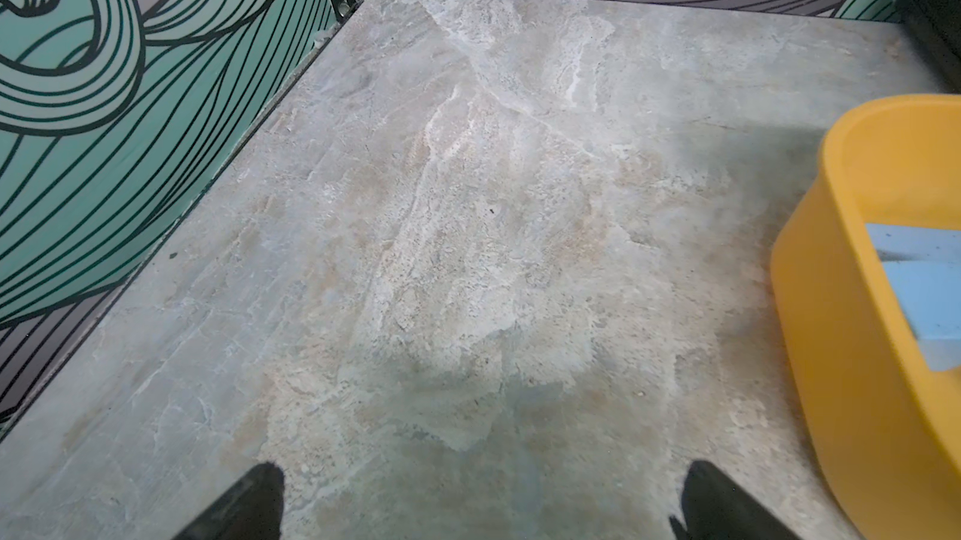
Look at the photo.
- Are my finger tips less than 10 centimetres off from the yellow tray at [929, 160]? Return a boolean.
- false
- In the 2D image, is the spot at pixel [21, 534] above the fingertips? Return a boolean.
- false
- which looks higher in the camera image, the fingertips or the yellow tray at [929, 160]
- the yellow tray at [929, 160]
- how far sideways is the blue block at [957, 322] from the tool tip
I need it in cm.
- 16.7 centimetres right
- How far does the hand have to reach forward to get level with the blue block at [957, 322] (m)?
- 0.052 metres
